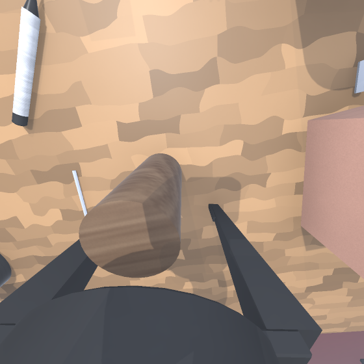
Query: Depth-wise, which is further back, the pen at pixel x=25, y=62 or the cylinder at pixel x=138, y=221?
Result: pen
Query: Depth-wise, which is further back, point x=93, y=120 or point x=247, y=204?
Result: point x=247, y=204
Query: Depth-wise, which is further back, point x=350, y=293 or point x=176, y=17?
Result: point x=350, y=293
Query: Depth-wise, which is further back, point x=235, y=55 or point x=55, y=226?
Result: point x=55, y=226
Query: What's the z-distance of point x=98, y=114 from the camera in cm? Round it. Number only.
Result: 11
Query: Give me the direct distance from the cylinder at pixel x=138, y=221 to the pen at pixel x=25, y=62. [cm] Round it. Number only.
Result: 14
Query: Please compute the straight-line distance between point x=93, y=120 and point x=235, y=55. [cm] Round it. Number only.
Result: 12
